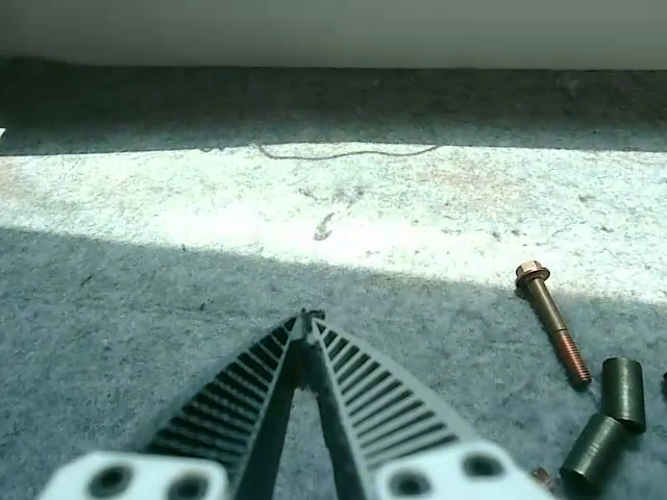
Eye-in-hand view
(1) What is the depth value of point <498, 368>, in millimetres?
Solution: 257 mm
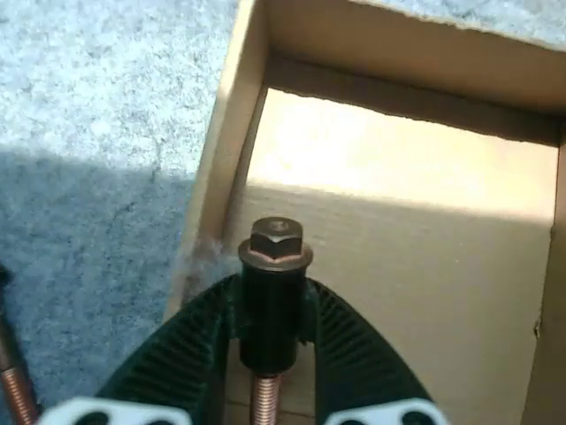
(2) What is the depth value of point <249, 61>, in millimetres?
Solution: 140 mm
